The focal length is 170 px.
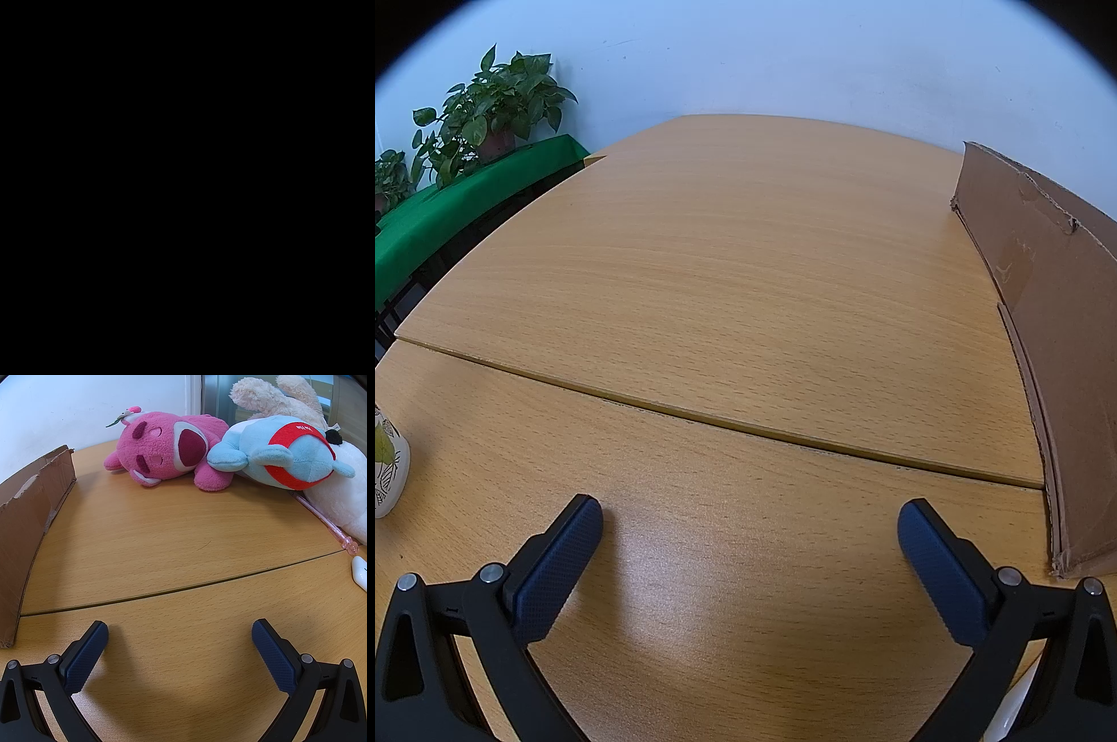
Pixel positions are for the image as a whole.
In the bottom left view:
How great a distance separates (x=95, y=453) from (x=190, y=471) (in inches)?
16.68

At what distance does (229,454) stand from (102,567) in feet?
0.706

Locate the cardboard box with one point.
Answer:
(9, 533)

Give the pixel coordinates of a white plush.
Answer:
[348,493]

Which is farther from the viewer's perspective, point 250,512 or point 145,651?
point 250,512

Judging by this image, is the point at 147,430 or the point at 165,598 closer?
the point at 165,598

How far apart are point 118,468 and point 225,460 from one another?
0.216 m

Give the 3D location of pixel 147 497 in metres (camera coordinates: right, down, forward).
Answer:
(-0.050, -0.088, 0.233)

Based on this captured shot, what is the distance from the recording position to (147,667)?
0.100 metres

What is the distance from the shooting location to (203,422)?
27.1 cm

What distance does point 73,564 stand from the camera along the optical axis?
0.514ft

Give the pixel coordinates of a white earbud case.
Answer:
[363,573]

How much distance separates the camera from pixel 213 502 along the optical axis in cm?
22.2

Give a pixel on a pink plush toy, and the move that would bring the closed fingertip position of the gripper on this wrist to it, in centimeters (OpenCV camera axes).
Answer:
(162, 448), offset (-2.5, -19.7, 7.7)

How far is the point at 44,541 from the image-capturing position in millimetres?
183

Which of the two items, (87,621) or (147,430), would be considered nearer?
(87,621)

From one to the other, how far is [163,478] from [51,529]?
19.0cm

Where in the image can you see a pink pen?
(326,522)

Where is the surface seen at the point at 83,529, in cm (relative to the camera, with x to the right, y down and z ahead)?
(-12.6, -3.8, 19.1)

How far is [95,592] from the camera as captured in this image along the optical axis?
0.137 metres

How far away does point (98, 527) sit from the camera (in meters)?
0.193

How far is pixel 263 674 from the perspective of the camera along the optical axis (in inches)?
3.71
